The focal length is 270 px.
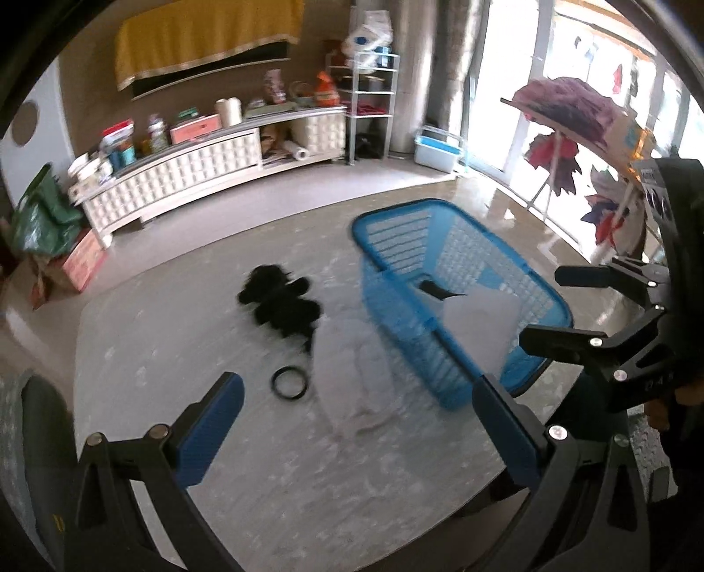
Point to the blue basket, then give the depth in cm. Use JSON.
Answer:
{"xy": [449, 303], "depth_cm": 31.5}

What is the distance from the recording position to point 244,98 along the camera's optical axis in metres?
1.189

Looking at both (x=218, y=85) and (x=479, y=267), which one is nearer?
(x=479, y=267)

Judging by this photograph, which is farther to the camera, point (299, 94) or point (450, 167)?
point (450, 167)

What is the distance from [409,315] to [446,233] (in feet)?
0.616

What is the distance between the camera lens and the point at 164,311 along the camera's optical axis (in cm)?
36.0

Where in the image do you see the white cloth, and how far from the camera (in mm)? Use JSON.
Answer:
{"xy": [352, 374], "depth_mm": 314}

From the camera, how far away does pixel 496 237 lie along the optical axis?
1.030 feet

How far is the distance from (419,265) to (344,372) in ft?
0.699

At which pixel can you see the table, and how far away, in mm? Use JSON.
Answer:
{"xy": [220, 484], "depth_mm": 216}

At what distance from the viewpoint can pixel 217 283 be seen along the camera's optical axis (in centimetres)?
40.6

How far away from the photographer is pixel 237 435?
0.849 feet

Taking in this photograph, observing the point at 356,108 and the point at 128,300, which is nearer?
the point at 128,300

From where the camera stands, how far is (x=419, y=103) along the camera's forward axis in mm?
1508

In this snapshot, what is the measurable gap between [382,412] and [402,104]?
190.7cm

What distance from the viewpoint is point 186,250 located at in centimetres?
106.3

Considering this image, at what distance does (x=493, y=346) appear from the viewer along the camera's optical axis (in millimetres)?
275

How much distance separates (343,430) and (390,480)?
3.13 inches

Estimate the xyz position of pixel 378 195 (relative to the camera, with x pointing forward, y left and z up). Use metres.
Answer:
(0.601, -0.055, 0.232)

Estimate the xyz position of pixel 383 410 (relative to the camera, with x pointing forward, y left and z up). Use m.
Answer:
(0.290, -0.033, -0.134)
